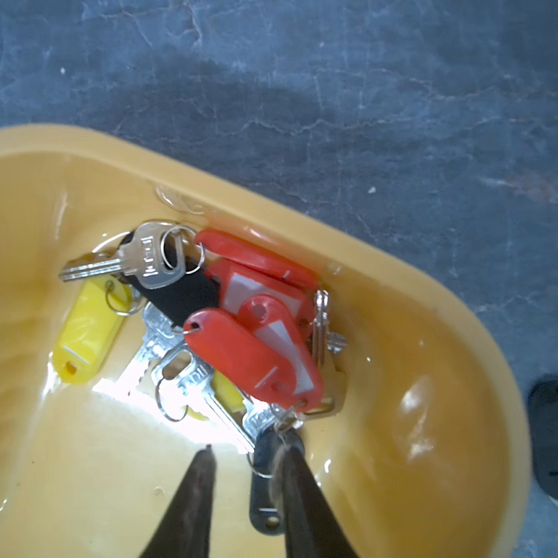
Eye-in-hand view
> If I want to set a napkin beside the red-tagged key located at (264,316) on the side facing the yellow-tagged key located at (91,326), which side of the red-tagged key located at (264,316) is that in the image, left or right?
Left.
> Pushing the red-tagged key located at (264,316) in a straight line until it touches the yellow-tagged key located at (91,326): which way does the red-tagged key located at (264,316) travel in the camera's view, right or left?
Left.
